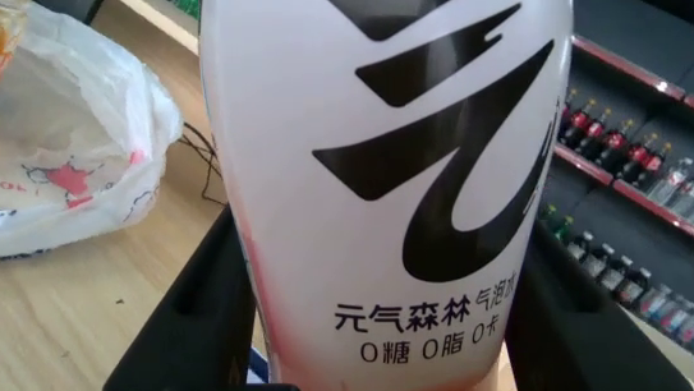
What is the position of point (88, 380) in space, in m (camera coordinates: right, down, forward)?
(-0.160, 0.115, 0.256)

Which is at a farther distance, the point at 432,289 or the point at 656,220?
the point at 656,220

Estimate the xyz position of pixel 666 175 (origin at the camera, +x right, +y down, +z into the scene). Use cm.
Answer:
(108.7, -6.7, 142.9)

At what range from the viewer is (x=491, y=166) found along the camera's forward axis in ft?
0.217

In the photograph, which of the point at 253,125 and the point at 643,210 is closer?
the point at 253,125

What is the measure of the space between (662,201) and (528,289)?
5.599ft

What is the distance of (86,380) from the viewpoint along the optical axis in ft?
0.837

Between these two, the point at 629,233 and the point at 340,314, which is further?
the point at 629,233

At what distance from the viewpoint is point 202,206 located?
0.513 meters

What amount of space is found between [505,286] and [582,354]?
0.056ft

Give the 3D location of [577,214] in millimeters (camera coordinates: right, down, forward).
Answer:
(857, 69, 1564)

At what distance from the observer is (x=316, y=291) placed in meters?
0.073

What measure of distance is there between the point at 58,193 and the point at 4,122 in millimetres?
106

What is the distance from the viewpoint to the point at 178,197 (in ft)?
1.652

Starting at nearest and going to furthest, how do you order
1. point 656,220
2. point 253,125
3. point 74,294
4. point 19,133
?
point 253,125 < point 74,294 < point 19,133 < point 656,220

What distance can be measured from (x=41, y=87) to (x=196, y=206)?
7.63 inches

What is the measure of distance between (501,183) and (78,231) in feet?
1.114

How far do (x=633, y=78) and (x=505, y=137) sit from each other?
2056mm

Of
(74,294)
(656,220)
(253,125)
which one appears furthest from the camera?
(656,220)

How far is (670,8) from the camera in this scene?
69.61 inches

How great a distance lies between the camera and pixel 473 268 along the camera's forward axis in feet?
0.243

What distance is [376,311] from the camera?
2.90 inches

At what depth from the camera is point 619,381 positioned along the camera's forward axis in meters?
0.065
